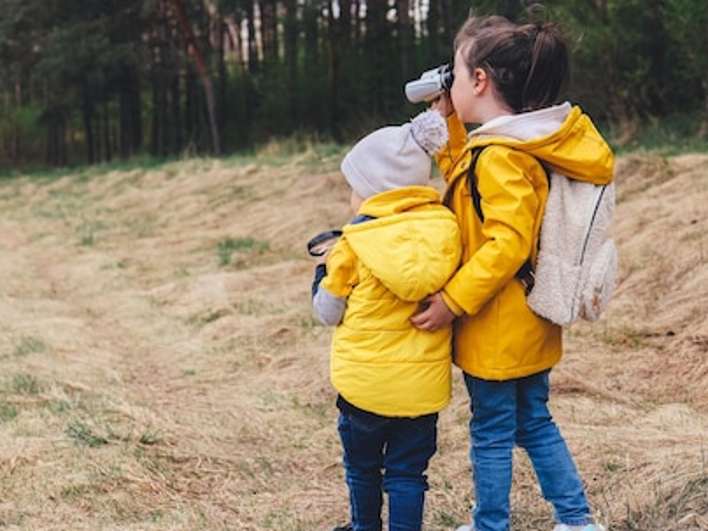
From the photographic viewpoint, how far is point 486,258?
8.79 ft

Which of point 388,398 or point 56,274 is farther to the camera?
point 56,274

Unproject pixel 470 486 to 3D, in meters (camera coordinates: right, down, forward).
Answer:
(0.51, 0.98, 3.81)

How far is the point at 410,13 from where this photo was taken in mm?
27234

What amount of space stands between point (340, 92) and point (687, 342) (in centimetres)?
2393

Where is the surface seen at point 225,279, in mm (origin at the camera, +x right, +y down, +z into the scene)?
(-1374, 149, 8950)

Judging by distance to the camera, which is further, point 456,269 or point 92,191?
point 92,191

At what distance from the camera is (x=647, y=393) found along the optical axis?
5.10m

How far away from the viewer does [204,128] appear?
33025mm

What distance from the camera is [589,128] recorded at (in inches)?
111

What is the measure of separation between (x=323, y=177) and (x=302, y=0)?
12.3m

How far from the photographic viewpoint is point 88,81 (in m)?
31.0

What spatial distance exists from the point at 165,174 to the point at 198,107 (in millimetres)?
17277

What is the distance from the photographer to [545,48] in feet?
9.06

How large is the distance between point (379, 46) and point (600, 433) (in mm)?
25600

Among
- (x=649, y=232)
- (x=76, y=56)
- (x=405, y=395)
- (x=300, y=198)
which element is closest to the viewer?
(x=405, y=395)

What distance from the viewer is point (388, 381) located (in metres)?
2.73

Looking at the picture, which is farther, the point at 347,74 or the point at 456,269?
the point at 347,74

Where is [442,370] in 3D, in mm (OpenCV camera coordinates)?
(286, 342, 2791)

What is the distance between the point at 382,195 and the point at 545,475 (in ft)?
3.64

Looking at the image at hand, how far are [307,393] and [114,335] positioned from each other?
9.26ft

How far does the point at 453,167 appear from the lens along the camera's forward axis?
298 cm

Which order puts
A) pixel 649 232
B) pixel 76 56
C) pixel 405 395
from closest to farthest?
pixel 405 395 → pixel 649 232 → pixel 76 56
